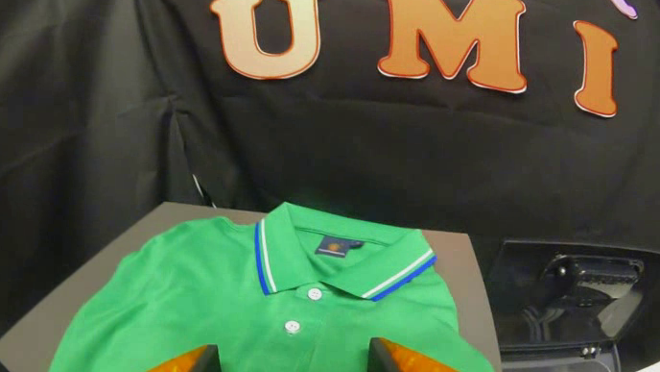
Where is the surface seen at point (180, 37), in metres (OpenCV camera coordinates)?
(-0.412, -0.518, 0.727)

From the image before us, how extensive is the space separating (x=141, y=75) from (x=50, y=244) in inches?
22.56

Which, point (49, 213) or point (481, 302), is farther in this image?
point (49, 213)

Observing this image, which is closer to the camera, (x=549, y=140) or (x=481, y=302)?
(x=481, y=302)

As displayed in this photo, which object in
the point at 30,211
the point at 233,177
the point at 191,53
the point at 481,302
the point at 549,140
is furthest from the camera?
the point at 233,177

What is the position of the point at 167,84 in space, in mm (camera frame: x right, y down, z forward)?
(-468, -364, 783)

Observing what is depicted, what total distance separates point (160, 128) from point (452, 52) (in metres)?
0.83

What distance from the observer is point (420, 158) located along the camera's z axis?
0.78 meters

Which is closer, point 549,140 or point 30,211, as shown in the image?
point 30,211

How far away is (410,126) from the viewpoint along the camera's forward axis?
746 mm

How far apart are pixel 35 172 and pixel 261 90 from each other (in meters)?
0.63

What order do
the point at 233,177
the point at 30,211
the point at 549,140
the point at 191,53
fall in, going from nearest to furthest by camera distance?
1. the point at 30,211
2. the point at 549,140
3. the point at 191,53
4. the point at 233,177

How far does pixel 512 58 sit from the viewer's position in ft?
1.96

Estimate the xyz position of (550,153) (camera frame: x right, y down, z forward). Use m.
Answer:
(0.598, -0.119, 0.669)

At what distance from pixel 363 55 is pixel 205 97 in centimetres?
48.3

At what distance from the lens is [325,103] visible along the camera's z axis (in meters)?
0.77

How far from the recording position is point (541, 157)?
2.233 feet

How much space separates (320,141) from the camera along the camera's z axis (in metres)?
0.83

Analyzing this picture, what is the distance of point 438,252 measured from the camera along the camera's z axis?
0.32m

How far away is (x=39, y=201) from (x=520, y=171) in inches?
46.86

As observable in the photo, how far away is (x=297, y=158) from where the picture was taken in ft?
2.87

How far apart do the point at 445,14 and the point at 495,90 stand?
0.24m

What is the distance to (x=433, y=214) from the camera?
0.84 metres
